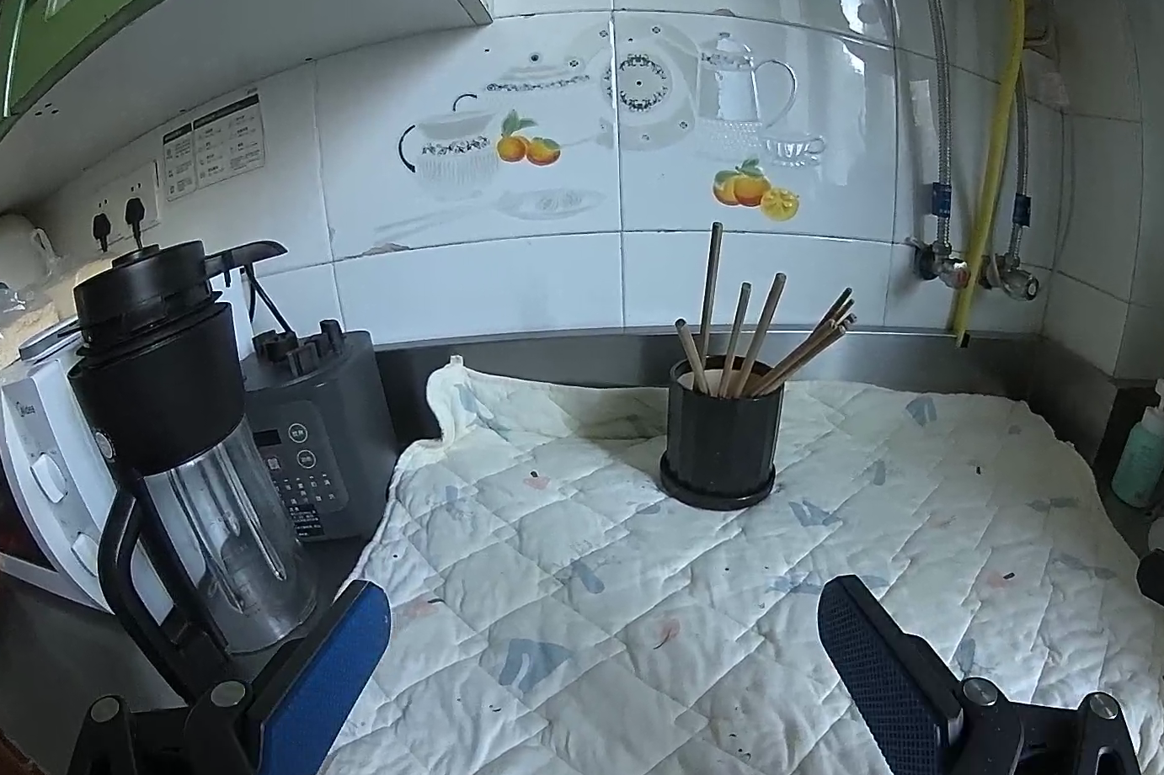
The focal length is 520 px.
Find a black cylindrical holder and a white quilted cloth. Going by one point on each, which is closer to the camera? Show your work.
Black cylindrical holder: pixel (719, 443), depth ~ 43.7 cm
White quilted cloth: pixel (602, 728), depth ~ 27.1 cm
Compare the depths: 27.1 < 43.7
Closer: white quilted cloth
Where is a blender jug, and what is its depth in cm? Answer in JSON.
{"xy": [158, 382], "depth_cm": 22.5}
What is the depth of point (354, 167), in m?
0.468
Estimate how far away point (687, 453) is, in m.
0.458
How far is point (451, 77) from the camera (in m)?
0.431
